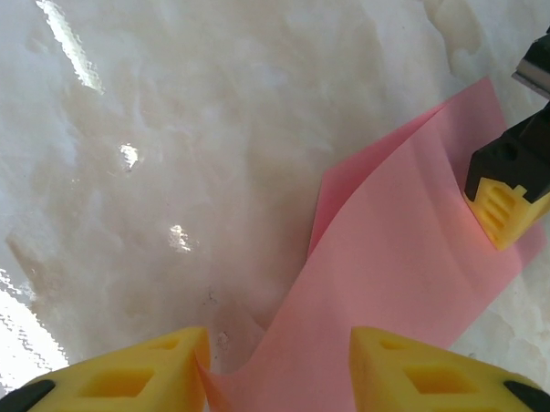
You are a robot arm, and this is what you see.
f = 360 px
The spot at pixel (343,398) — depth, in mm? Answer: I'd estimate 139 millimetres.
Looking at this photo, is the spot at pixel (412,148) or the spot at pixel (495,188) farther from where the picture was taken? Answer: Looks like the spot at pixel (412,148).
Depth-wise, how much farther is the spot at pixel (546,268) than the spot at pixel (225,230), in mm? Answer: The gap is 67 millimetres.
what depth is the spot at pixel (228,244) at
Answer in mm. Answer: It's roughly 127 millimetres from the lens.
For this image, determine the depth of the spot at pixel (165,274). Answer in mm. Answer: Roughly 119 millimetres.
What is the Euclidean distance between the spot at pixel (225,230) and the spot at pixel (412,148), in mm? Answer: approx 89 millimetres
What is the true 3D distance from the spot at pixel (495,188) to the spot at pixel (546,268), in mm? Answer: Approximately 97 millimetres.
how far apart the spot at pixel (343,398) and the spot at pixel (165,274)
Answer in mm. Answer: Best guess: 84 millimetres.
